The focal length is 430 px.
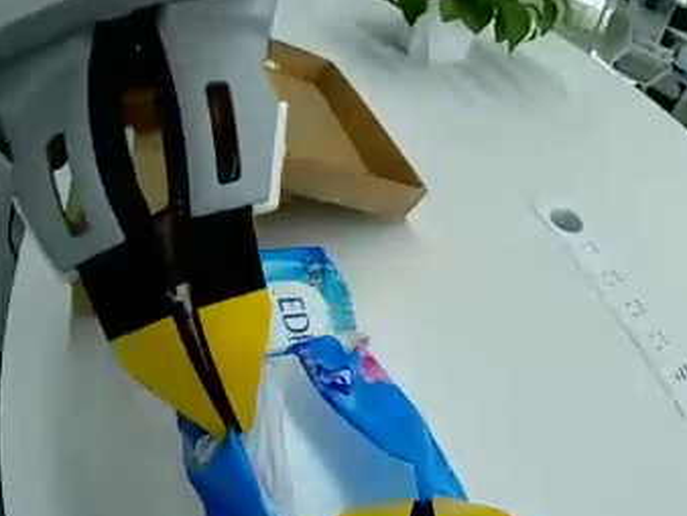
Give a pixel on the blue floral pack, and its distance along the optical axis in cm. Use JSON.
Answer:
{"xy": [303, 441], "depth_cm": 13.3}

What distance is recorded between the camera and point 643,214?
0.452 metres

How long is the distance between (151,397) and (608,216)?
50.9 cm

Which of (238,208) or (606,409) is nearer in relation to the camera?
(238,208)

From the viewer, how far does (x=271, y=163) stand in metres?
0.110

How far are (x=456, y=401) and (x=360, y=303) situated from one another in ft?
0.360

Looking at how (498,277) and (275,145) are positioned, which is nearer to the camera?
(275,145)

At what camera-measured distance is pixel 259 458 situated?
12.7 cm

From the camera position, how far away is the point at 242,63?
101mm

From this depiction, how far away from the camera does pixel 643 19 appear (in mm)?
3724

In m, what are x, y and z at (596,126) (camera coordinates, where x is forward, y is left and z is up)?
(0.604, -0.408, 0.235)

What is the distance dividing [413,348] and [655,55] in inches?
116.81

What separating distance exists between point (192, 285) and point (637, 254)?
46.9 cm

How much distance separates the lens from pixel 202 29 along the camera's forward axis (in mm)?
94

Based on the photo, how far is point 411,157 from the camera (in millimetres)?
488

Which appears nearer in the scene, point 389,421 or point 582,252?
point 389,421

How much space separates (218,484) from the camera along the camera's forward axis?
11.7cm

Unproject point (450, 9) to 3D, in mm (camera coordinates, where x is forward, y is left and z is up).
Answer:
(564, -142, 388)
